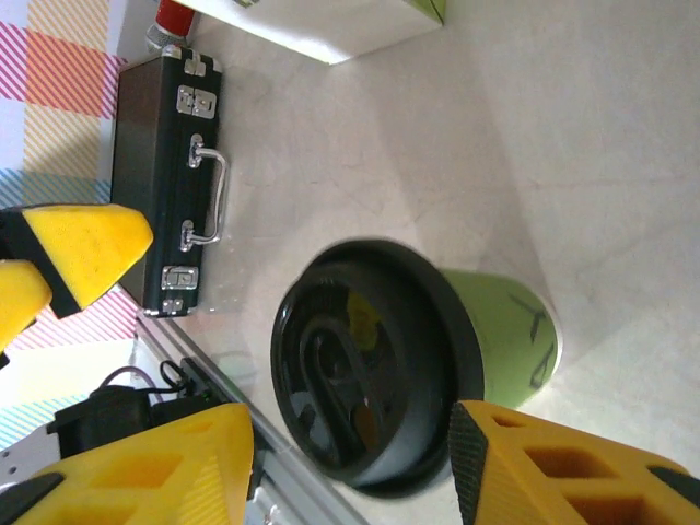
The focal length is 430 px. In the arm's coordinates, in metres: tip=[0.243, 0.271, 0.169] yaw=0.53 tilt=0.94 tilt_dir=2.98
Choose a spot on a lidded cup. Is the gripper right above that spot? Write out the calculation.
Lidded cup: at (377, 377)
Spot straight below the gripper: (471, 390)
Gap right in the image ≈ -0.021 m
Gap up in the image ≈ 0.003 m
Image right, in the arm's axes = (cos(yaw), sin(yaw)) = (cos(0.53), sin(0.53)) = (0.863, 0.506)
Image up, in the arm's axes = (-sin(yaw), cos(yaw)) = (-0.506, 0.863)
Move = gap right × image right + gap up × image up = -0.021 × (0.863, 0.506) + 0.003 × (-0.506, 0.863) = (-0.020, -0.008) m
New position = tip + move = (0.243, 0.271) + (-0.020, -0.008) = (0.223, 0.263) m
Distance to move = √((-0.020)² + (-0.008)²) = 0.022 m
Lined up (within 0.02 m)? 0.022 ≥ 0.02, so no
